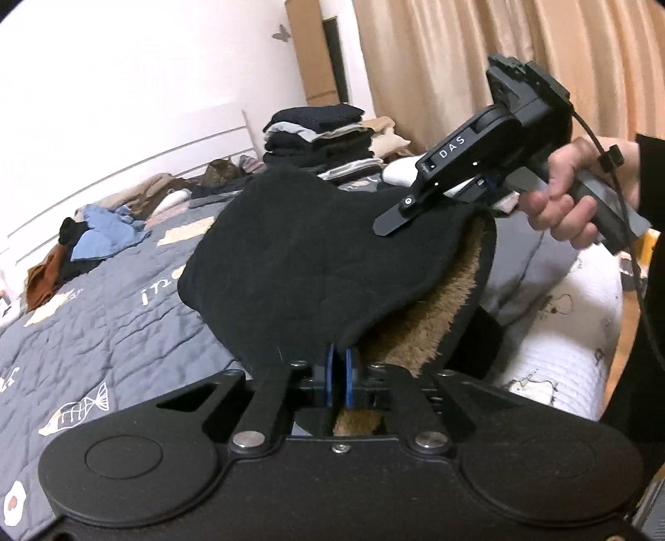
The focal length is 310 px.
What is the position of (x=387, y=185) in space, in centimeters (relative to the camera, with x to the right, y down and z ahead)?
(10.8, -20.8, 70.5)

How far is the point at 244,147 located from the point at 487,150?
1.959 meters

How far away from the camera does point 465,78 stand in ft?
3.936

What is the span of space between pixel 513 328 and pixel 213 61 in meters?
2.180

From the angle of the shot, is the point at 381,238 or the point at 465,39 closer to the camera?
the point at 381,238

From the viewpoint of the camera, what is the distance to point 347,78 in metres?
1.810

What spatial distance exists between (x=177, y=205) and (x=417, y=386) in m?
1.561

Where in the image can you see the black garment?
(333, 258)

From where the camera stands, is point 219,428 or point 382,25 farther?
point 382,25

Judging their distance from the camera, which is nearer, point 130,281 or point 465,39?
point 130,281

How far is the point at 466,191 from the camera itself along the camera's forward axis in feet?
0.832

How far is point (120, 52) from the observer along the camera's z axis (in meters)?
1.143

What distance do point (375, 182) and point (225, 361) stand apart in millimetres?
694

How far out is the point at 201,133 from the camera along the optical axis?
1.642 metres

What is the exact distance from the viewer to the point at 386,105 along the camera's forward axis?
5.513 feet

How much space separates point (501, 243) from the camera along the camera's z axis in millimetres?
422

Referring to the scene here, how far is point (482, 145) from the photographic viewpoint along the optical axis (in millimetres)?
173

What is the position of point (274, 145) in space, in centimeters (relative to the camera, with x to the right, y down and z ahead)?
(-23.7, -46.1, 103.0)

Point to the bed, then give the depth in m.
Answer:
[104, 333], 0.421 m
